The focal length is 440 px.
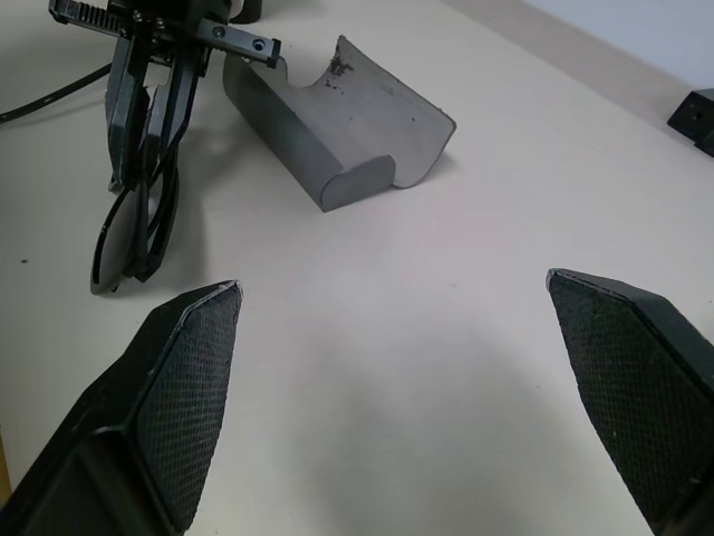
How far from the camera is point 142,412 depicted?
58mm

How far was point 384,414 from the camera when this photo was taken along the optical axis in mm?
187

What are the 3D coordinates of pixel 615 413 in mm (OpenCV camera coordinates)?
(46, 26, 77)

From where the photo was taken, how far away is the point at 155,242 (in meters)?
0.22

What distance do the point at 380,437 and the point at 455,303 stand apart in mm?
91

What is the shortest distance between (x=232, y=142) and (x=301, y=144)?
0.06 meters

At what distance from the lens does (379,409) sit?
7.42 inches

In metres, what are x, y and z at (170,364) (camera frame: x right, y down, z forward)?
(-0.027, 0.014, 0.065)

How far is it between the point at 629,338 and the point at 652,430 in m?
0.01

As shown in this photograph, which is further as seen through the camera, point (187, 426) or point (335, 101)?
point (335, 101)

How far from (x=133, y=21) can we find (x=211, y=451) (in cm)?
22.1

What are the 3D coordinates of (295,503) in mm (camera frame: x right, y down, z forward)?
(-21, 85, 158)

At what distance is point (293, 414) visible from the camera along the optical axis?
18.1cm

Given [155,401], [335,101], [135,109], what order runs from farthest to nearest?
[335,101] → [135,109] → [155,401]

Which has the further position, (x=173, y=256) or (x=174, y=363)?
(x=173, y=256)

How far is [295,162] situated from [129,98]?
10.2cm

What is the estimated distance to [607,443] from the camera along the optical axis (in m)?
0.08

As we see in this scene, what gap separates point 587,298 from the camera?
0.282ft

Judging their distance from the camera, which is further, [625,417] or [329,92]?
[329,92]

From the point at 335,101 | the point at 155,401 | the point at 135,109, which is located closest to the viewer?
the point at 155,401

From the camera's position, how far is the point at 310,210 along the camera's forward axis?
0.922 ft

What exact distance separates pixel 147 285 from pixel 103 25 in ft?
0.43

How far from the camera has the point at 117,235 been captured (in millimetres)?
215
